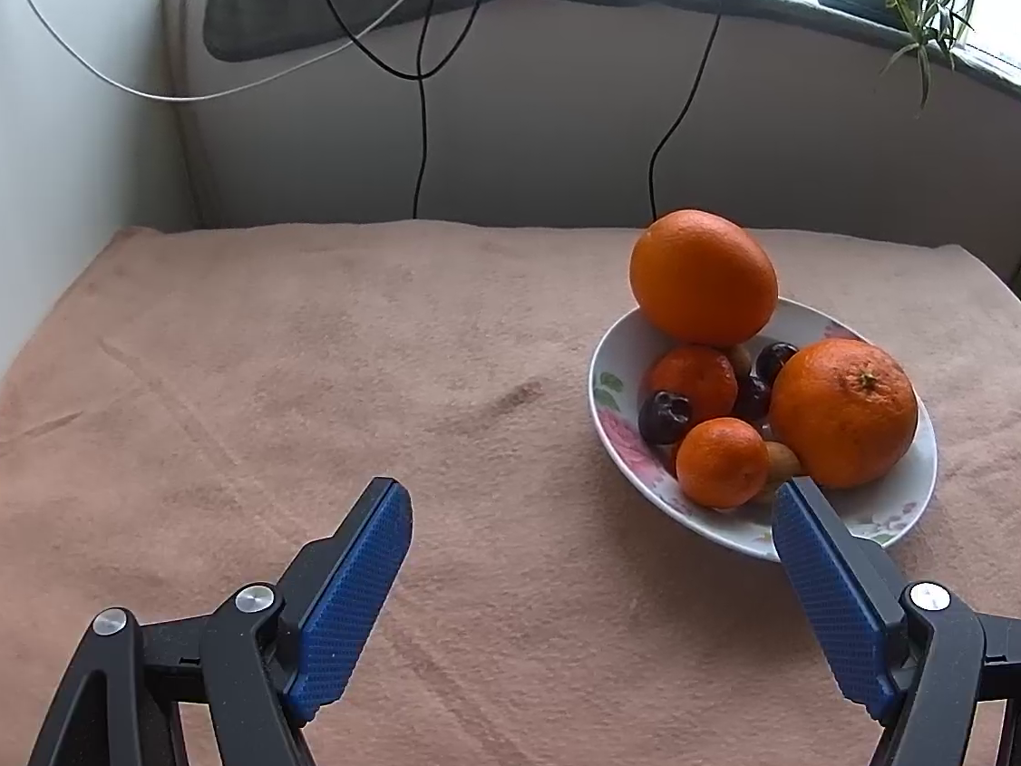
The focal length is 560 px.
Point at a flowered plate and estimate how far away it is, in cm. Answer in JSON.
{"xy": [882, 508], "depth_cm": 21.9}
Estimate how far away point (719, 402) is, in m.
0.254
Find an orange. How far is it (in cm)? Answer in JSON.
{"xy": [701, 278], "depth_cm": 25.2}
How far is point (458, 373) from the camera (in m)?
0.289
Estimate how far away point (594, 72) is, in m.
0.470
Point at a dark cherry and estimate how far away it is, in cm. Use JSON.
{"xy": [666, 413], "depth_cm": 23.5}
